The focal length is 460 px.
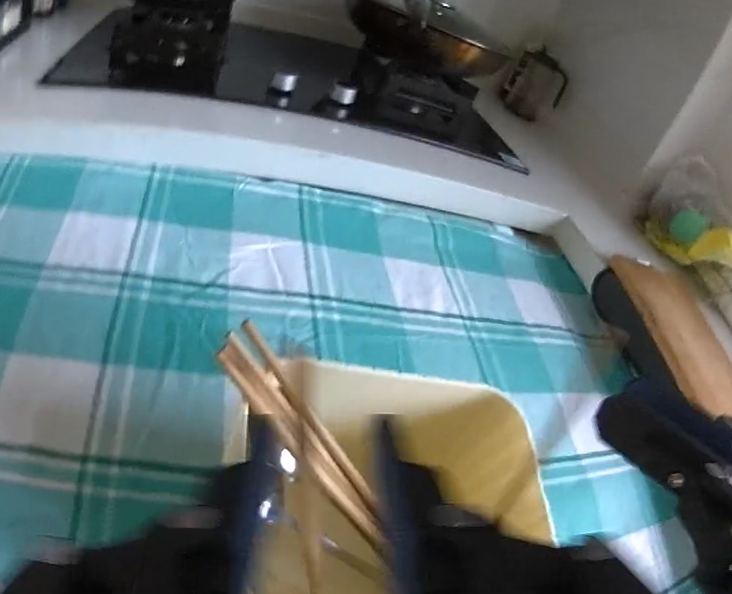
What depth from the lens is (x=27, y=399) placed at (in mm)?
260

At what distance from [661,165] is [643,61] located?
8.98 inches

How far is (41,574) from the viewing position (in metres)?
0.06

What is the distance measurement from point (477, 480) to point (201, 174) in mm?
432

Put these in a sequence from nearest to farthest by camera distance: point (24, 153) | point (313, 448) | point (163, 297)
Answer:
1. point (313, 448)
2. point (163, 297)
3. point (24, 153)

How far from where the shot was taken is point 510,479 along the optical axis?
24.3 cm

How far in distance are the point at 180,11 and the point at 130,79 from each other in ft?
0.55

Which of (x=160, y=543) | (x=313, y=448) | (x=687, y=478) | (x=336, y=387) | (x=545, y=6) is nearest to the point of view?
(x=160, y=543)

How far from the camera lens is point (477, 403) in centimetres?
26.3

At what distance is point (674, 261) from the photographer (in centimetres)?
76.7

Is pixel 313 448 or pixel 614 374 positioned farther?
pixel 614 374

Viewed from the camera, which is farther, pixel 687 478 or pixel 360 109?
pixel 360 109

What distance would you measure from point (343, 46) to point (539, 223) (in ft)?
1.88

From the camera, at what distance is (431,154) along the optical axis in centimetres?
64.0

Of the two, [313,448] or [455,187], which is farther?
[455,187]

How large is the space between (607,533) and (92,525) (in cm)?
44.5

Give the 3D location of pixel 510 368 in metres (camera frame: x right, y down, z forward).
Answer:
(0.155, 0.075, 0.474)

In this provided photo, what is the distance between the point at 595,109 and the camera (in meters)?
0.88

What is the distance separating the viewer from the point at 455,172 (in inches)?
24.63

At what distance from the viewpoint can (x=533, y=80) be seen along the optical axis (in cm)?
98.9

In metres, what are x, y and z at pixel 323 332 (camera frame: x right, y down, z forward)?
(-0.038, 0.032, 0.412)

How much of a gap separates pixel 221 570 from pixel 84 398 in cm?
27.2

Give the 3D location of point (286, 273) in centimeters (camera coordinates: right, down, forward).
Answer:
(-7.7, -2.4, 44.6)
